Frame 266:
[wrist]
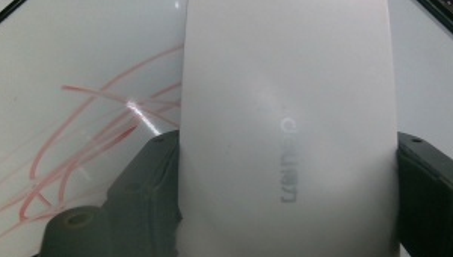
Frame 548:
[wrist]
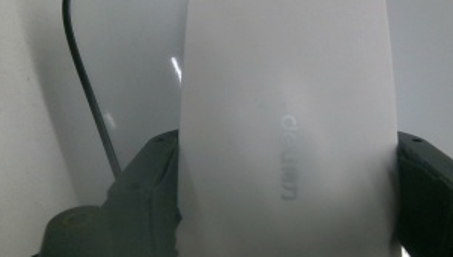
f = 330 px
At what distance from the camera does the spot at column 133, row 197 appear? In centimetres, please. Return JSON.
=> {"result_cm": 7.0}
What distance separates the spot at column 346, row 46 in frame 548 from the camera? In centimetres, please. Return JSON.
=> {"result_cm": 9.1}
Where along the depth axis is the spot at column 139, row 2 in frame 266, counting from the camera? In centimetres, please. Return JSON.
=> {"result_cm": 13.0}
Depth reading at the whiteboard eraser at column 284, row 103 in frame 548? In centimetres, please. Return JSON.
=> {"result_cm": 8.8}
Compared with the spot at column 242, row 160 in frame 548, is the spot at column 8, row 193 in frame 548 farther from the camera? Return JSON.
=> {"result": true}
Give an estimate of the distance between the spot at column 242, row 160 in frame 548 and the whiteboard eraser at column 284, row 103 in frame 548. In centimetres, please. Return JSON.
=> {"result_cm": 1.9}
